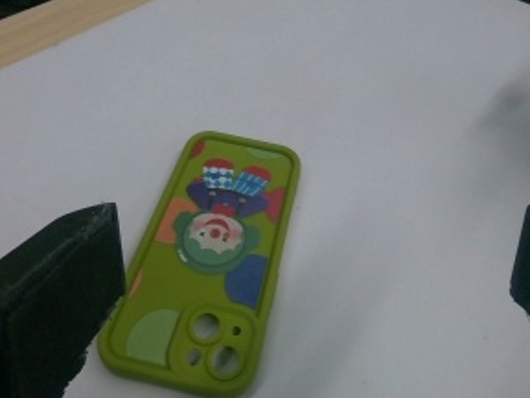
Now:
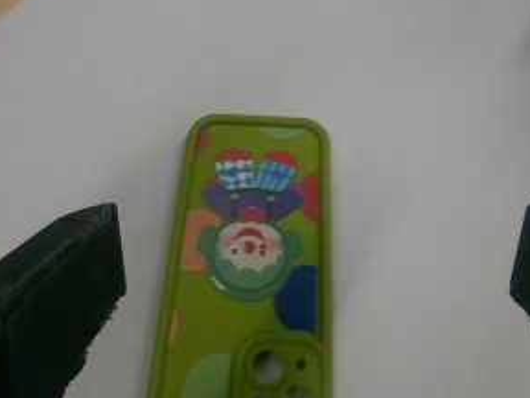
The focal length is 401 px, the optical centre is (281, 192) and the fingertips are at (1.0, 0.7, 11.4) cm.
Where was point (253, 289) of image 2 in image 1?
[210, 265]
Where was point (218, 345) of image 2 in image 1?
[169, 303]
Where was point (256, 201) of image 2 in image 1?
[230, 200]
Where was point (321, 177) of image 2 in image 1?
[287, 191]
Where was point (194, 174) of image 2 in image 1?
[183, 172]
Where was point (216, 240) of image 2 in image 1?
[189, 223]
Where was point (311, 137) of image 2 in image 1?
[286, 161]
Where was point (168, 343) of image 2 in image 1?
[128, 293]
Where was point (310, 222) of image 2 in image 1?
[270, 223]
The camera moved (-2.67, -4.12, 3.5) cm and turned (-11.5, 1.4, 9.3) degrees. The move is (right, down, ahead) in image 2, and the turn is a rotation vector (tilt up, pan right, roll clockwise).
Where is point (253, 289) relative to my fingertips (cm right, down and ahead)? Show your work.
Match in image 1: (210, 265)
Lens distortion: small
With the camera's turn undone = (210, 265) rotated by (11.5, -1.4, -9.3) degrees = (207, 195)
Disparity in y = 195 - 289 = -94 px
Pixels from centre = 195 - 192 = 3 px
Depth = (focal length × move down - pixels from centre × move ahead) / disparity = (401 × (-4.12) - 3 × 3.5) / (-94) = (-1652.12 - 10.5) / (-94) = -1662.62 / (-94) = 17.7 cm
Right of the camera = (x - centre x) × depth / focal length = (253 - 281) × 17.7 / 401 = -1.2 cm
Down from the camera = (y - centre y) × depth / focal length = (289 - 192) × 17.7 / 401 = 4.3 cm
From the fingertips = (right, down, depth) - fingertips = (-1.2, 4.3, 17.7) - (1.0, 0.7, 11.4) = (-2.2, 3.6, 6.3) cm
Is that point where the fingertips would close? no
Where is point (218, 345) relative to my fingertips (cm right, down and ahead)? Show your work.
Match in image 1: (169, 303)
Lens distortion: small
With the camera's turn undone = (169, 303) rotated by (11.5, -1.4, -9.3) degrees = (175, 237)
Disparity in y = 237 - 345 = -108 px
Pixels from centre = 237 - 192 = 45 px
Depth = (focal length × move down - pixels from centre × move ahead) / disparity = (401 × (-4.12) - 45 × 3.5) / (-108) = (-1652.12 - 157.5) / (-108) = -1809.62 / (-108) = 16.8 cm
Right of the camera = (x - centre x) × depth / focal length = (218 - 281) × 16.8 / 401 = -2.6 cm
Down from the camera = (y - centre y) × depth / focal length = (345 - 192) × 16.8 / 401 = 6.4 cm
From the fingertips = (right, down, depth) - fingertips = (-2.6, 6.4, 16.8) - (1.0, 0.7, 11.4) = (-3.6, 5.7, 5.4) cm
Is that point where the fingertips would close? no
